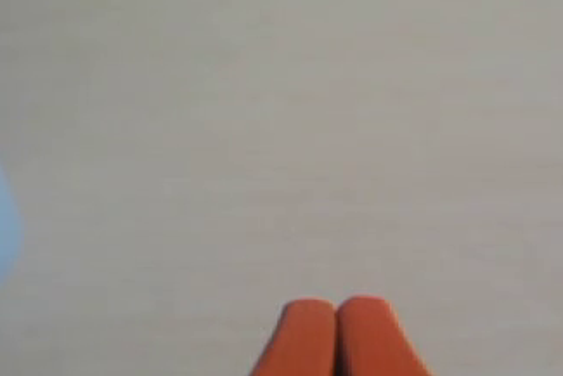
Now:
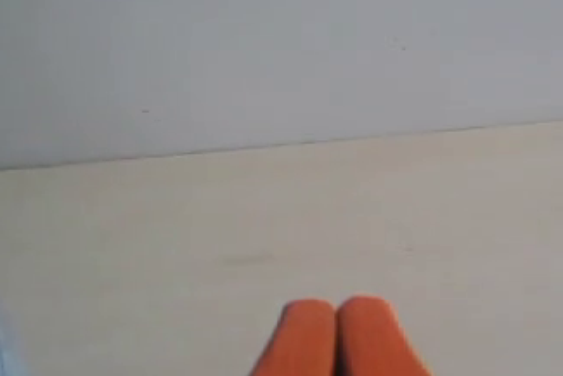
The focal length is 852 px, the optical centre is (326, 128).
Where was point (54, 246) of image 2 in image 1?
out of view
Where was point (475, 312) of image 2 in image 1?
[439, 13]
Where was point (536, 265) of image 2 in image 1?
out of view
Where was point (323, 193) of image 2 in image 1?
out of view
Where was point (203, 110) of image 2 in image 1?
out of view
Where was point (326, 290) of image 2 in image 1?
out of view
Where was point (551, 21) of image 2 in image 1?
out of view
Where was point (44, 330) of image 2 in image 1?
out of view
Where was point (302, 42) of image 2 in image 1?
out of view
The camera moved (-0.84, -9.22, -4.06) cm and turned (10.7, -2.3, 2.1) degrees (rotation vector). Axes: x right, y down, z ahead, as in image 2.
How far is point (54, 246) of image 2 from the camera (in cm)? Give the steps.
In image 1: out of view, so can't triangulate
Estimated depth ≈ 61.4 cm
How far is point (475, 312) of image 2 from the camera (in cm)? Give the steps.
In image 1: (439, 13)
Lens distortion: small
With the camera's turn undone = (439, 13) rotated by (-10.7, 2.3, -2.1) degrees = (472, 168)
Disparity in y = 168 - 312 = -144 px
Pixels from centre = 168 - 128 = 40 px
Depth = (focal length · move down - pixels from centre · move ahead) / disparity = (852 · (-9.22) - 40 · (-4.06)) / (-144) = (-7855.44 - (-162.4)) / (-144) = -7693.04 / (-144) = 53.4 cm
